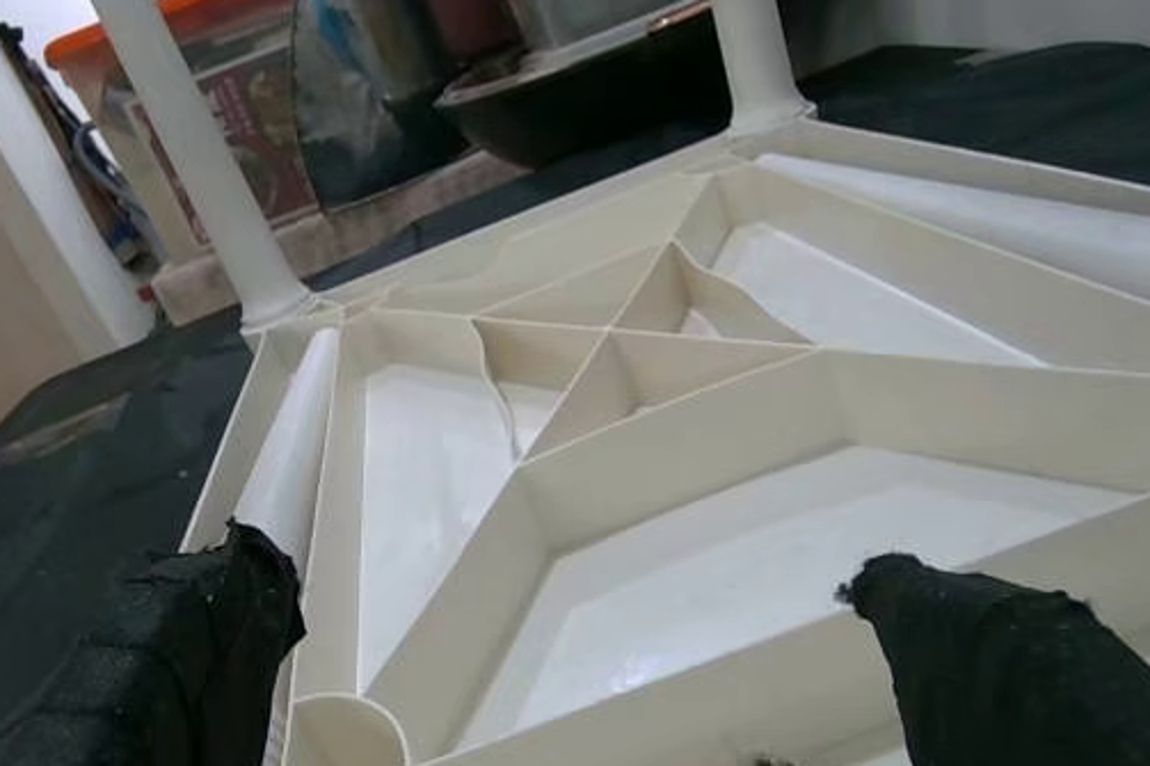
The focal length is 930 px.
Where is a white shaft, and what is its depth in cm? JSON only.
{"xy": [254, 264], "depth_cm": 57.1}
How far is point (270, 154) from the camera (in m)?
1.10
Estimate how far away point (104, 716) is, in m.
0.07
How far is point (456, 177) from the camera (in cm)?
108.3
